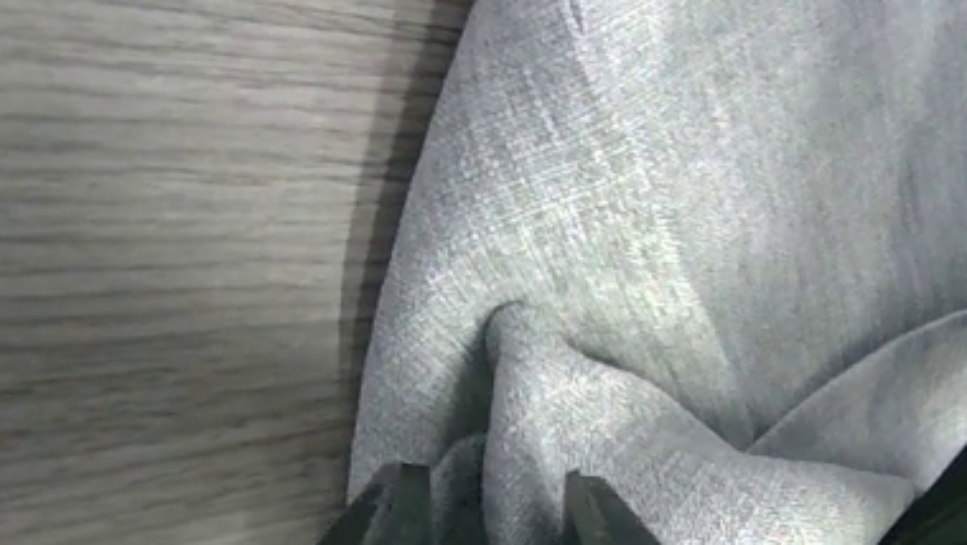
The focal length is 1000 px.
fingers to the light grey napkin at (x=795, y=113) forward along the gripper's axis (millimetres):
92
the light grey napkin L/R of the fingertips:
right
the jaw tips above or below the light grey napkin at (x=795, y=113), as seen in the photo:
below
